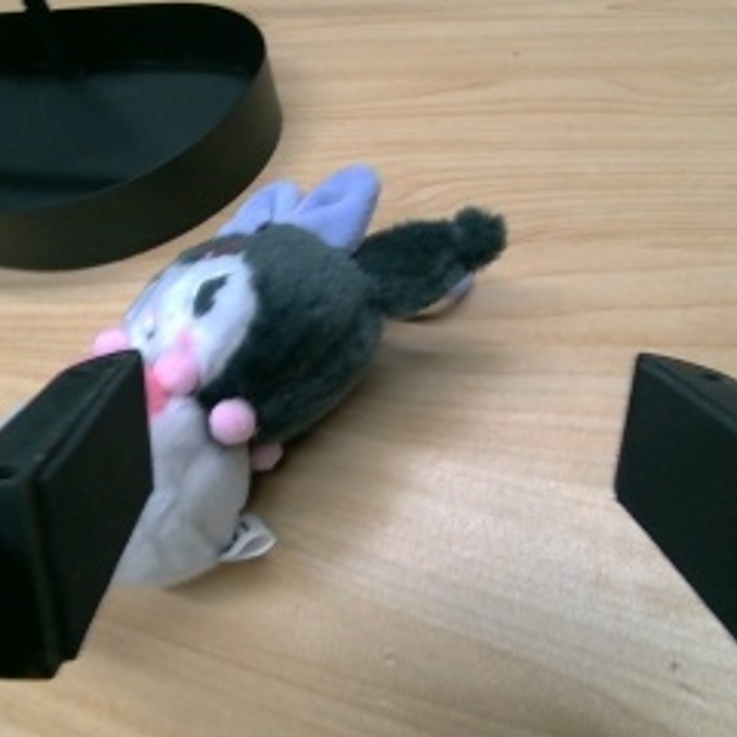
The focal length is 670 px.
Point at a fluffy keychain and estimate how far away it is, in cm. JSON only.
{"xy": [253, 323], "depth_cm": 15.1}
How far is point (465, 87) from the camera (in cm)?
28.1
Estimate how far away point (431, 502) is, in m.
0.167
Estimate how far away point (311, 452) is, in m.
0.183
